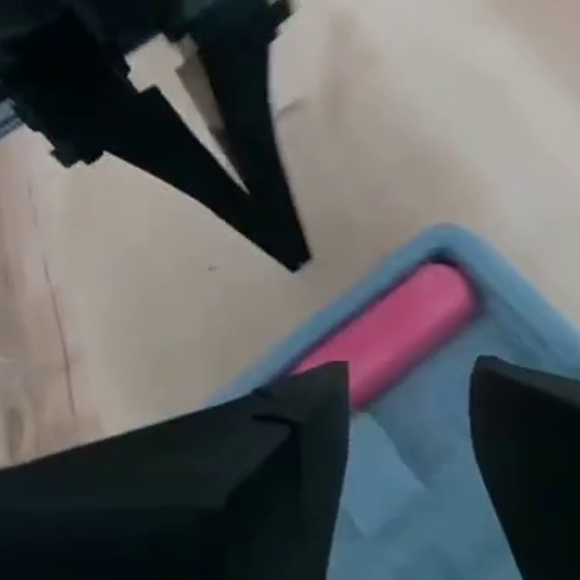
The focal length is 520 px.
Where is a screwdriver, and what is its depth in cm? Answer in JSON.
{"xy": [387, 335], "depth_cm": 17.5}
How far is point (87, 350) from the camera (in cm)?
22.0
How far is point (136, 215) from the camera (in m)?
0.241
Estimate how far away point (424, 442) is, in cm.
16.8
